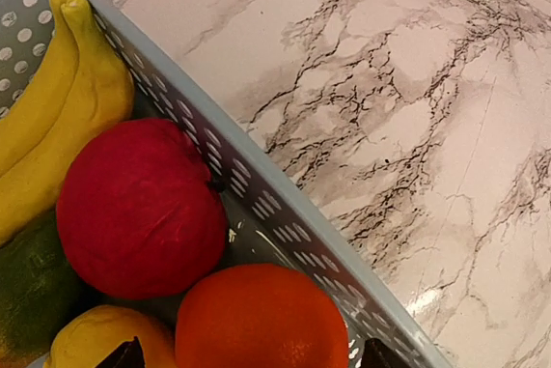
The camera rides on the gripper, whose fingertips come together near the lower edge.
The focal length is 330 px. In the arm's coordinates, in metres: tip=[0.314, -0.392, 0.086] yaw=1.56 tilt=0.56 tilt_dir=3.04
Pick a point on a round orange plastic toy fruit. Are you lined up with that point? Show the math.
Round orange plastic toy fruit: pixel (262, 348)
Where the gripper would land: (249, 348)
Offset right in the image ≈ 0.004 m
Offset up in the image ≈ 0.000 m
Image right, in the arm's axes = (cos(yaw), sin(yaw)) = (cos(1.56), sin(1.56)) = (0.011, 1.000)
Image up, in the arm's axes = (-sin(yaw), cos(yaw)) = (-1.000, 0.011)
Move = offset right × image right + offset up × image up = 0.004 × (0.011, 1.000) + 0.000 × (-1.000, 0.011) = (0.000, 0.004) m
Target = tip + move = (0.314, -0.392) + (0.000, 0.004) = (0.314, -0.388) m
Distance to move = √(0.000² + 0.004²) = 0.004 m
Lined up (within 0.02 m)? 0.004 < 0.02, so yes
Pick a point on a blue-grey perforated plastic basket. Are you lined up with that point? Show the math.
Blue-grey perforated plastic basket: pixel (5, 19)
Where the gripper would land: (249, 348)
Offset right in the image ≈ -0.119 m
Offset up in the image ≈ 0.142 m
Image right, in the arm's axes = (cos(yaw), sin(yaw)) = (cos(1.56), sin(1.56)) = (0.011, 1.000)
Image up, in the arm's axes = (-sin(yaw), cos(yaw)) = (-1.000, 0.011)
Move = offset right × image right + offset up × image up = -0.119 × (0.011, 1.000) + 0.142 × (-1.000, 0.011) = (-0.143, -0.117) m
Target = tip + move = (0.314, -0.392) + (-0.143, -0.117) = (0.171, -0.509) m
Distance to move = √((-0.143)² + (-0.117)²) = 0.185 m
Lined up (within 0.02 m)? 0.185 ≥ 0.02, so no
